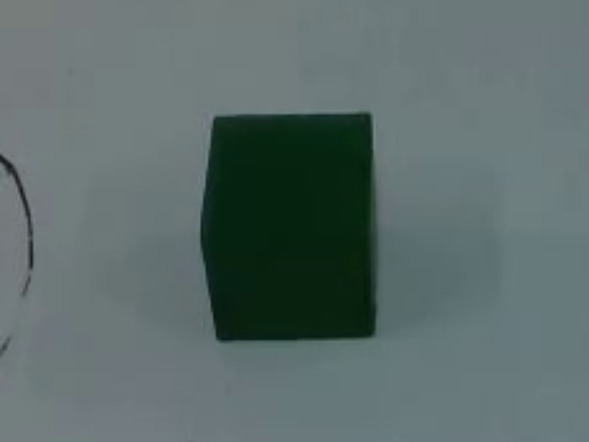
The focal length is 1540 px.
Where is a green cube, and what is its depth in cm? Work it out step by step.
Location: (293, 224)
Opposite edges: (288, 115), (288, 339)
Size in the image = 339 - 115 = 224 px
Physical size ≈ 6.7 cm
Distance from the camera = focal length * physical size / size in the image = 1540 * 6.7 / 224 = 46.1 cm
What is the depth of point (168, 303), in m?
0.483
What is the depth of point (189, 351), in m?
0.470
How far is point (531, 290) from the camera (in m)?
0.480
